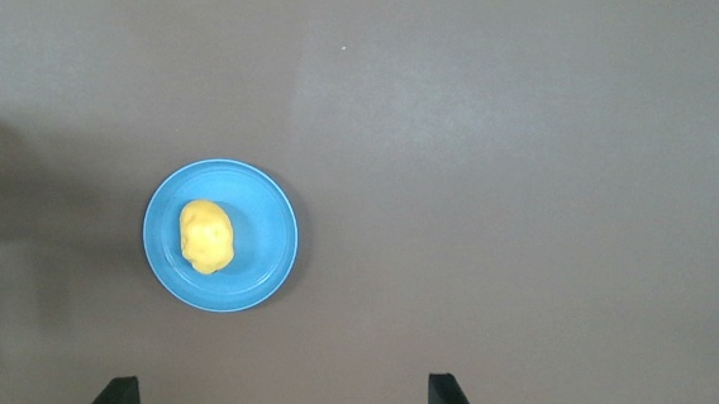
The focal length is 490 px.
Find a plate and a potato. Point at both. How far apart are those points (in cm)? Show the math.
Plate: at (270, 243), depth ~ 63.1 cm
Potato: at (209, 237), depth ~ 58.7 cm
Offset in the image plane ~ 6.9 cm
Depth offset = 63.1 - 58.7 = 4.4 cm
Distance = sqrt(offset in the image plane**2 + depth offset**2) = sqrt(6.9**2 + 4.4**2) = 8.2 cm
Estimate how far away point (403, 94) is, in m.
0.614
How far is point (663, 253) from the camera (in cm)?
62.9
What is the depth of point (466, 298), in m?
0.643
